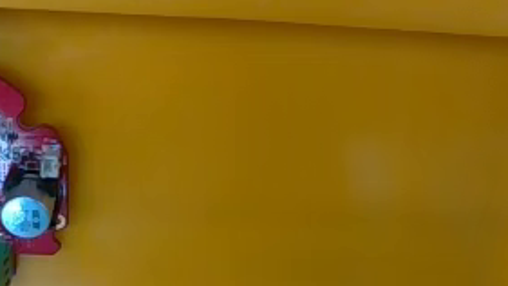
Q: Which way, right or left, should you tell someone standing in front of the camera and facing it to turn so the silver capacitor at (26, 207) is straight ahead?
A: right
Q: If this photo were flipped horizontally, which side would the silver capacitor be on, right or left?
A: right
